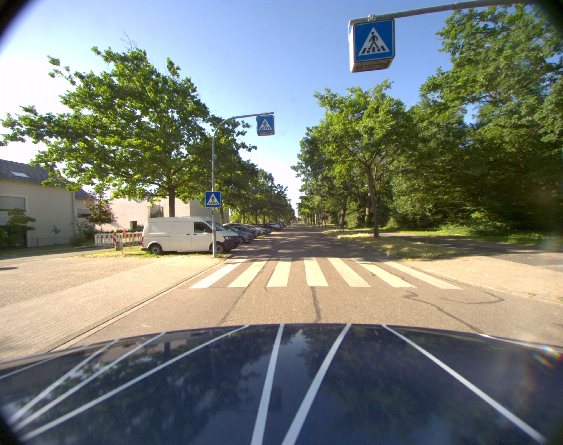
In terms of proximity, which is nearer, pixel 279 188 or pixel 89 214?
pixel 89 214

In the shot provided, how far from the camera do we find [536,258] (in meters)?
7.39

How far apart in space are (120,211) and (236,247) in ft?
163

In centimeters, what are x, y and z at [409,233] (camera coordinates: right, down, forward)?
(1224, 87, 1907)

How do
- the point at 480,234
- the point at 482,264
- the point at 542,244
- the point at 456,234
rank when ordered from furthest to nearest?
the point at 456,234 → the point at 480,234 → the point at 542,244 → the point at 482,264

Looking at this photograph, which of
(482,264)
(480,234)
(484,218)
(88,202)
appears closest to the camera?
(482,264)

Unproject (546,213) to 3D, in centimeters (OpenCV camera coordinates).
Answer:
(1684, -71, 1262)

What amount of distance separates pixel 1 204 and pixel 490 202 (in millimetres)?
42202

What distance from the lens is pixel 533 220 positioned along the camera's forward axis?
1258 cm

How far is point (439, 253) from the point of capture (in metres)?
8.85

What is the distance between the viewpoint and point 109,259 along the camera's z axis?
10173mm

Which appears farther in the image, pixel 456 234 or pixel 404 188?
pixel 404 188

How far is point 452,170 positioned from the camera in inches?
555

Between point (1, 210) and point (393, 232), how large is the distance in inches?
1552

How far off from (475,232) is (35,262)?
27595 millimetres

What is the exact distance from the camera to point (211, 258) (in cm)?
974

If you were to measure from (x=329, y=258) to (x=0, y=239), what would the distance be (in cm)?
2759

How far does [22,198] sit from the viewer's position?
67.0 ft

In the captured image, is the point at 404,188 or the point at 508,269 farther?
the point at 404,188

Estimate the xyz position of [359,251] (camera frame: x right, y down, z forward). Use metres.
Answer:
(4.43, 1.56, 11.43)

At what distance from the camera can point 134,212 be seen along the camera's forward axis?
44.7 meters

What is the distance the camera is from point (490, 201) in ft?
45.7

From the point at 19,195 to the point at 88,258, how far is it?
19694 mm
